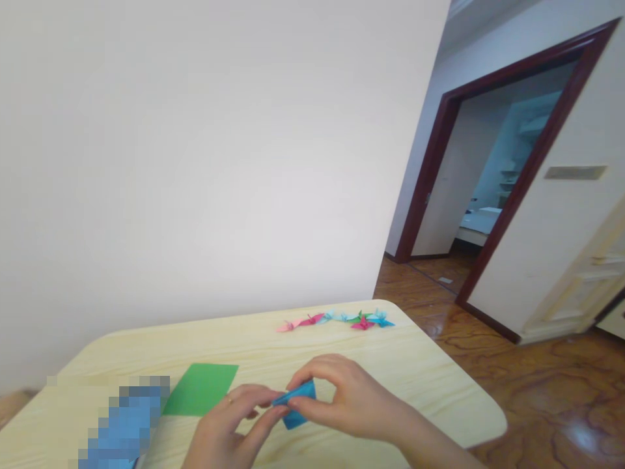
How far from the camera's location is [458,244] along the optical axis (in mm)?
2654

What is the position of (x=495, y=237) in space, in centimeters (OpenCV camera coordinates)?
(124.8, 3.0, 138.2)

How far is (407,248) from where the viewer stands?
2386mm

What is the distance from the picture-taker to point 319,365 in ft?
0.769

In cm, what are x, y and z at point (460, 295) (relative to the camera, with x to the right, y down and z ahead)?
(119.5, 65.6, 162.9)

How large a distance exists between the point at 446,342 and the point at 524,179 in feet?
4.477

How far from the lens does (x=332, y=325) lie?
21.21 inches

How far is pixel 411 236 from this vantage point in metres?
2.330

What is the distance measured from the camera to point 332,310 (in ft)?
1.911

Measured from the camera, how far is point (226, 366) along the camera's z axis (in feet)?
1.396

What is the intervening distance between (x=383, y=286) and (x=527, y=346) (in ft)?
3.172

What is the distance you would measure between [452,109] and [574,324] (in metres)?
2.271

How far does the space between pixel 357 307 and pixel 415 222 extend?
6.542 feet

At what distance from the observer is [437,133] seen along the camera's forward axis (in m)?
1.838

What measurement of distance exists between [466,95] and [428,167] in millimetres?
725

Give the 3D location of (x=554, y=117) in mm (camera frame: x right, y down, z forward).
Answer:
(1264, -808, 1066)

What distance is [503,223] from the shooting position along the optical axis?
1.336 m

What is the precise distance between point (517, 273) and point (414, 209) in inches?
46.22
